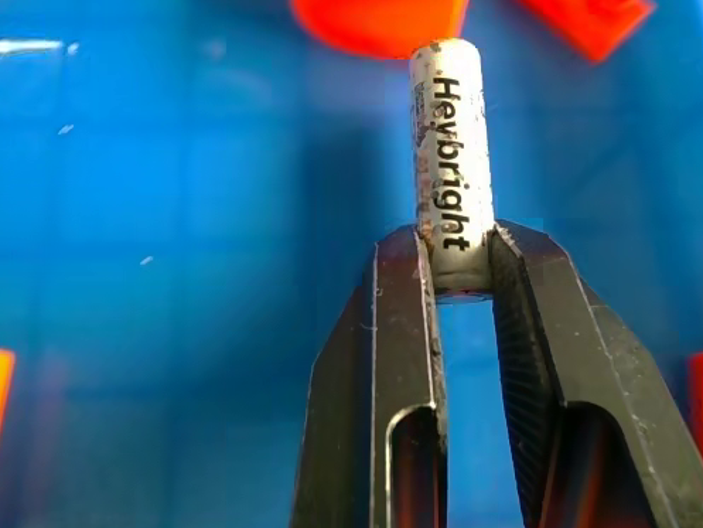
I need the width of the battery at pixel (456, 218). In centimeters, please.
1.3 cm
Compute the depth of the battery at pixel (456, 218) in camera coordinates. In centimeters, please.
9.2 cm
